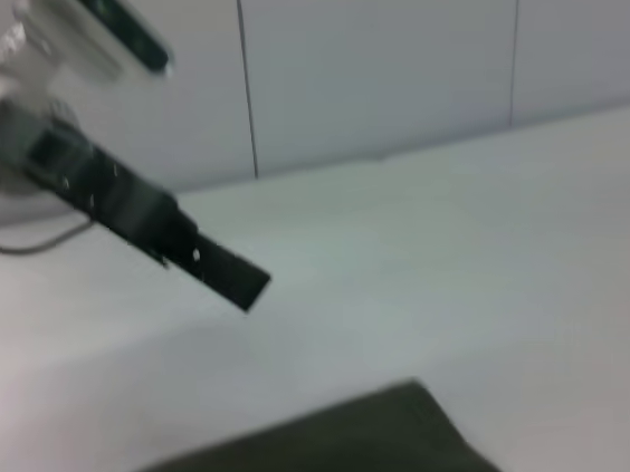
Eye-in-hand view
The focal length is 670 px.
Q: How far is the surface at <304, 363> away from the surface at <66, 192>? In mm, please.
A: approximately 205 millimeters
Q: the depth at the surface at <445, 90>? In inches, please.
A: approximately 36.9 inches
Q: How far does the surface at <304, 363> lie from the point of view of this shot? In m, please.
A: approximately 0.471 meters
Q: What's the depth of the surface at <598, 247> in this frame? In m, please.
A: approximately 0.607 meters
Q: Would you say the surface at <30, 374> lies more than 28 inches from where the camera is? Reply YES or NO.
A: NO
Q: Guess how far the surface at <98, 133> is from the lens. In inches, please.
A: approximately 31.2 inches
